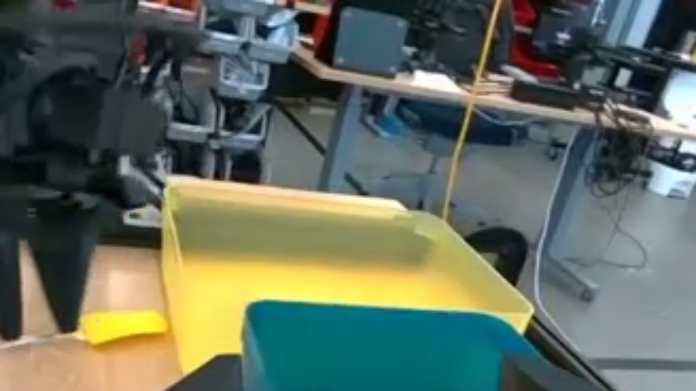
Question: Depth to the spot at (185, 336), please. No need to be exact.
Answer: It's about 44 centimeters away.

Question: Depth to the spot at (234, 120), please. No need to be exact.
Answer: It's about 228 centimeters away.

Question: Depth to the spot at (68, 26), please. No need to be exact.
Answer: It's about 34 centimeters away.

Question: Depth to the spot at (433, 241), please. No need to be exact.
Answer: It's about 65 centimeters away.

